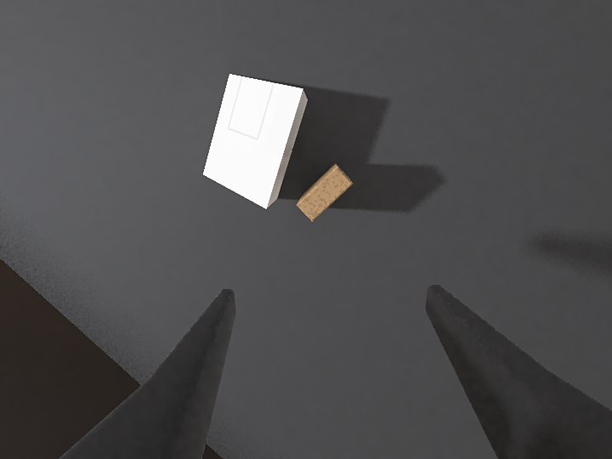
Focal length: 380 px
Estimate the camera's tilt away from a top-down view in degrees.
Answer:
12 deg
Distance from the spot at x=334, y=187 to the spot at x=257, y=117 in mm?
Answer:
67 millimeters
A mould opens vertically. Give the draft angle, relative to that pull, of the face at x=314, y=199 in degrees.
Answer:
90 deg
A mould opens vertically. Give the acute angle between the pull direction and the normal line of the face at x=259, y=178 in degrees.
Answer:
41 deg
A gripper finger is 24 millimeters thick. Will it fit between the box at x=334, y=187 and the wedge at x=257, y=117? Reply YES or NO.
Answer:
NO
